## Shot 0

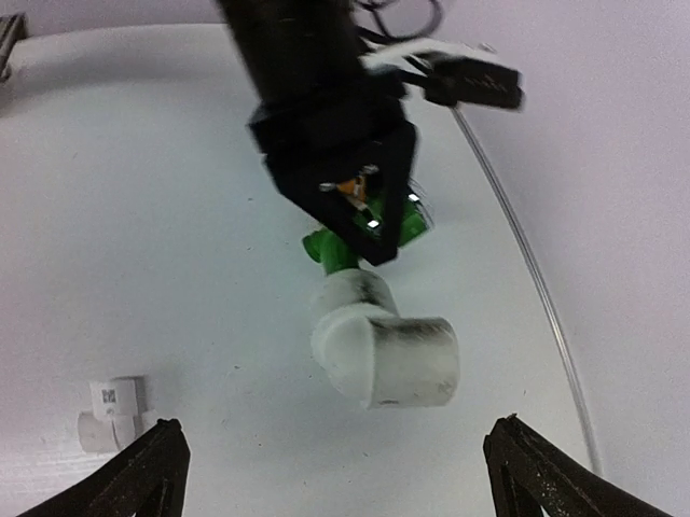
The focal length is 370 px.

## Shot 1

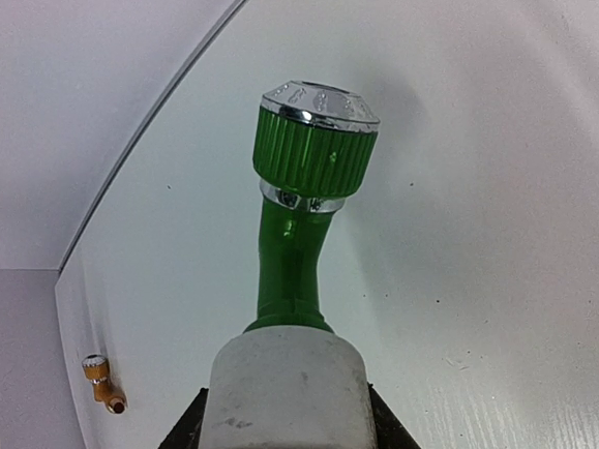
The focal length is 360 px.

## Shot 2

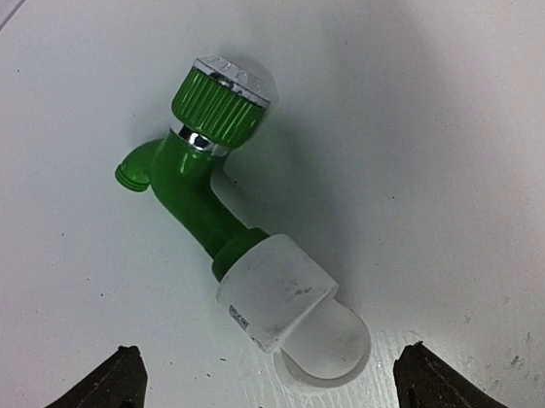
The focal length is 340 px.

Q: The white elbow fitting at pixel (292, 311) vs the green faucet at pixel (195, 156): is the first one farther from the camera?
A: No.
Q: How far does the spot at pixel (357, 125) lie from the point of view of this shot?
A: I'd say 0.143 m.
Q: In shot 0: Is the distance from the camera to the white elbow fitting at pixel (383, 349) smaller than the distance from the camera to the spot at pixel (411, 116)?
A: Yes.
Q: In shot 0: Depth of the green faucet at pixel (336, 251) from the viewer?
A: About 0.209 m.
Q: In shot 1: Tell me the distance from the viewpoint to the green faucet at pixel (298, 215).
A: Somewhere near 0.114 m.
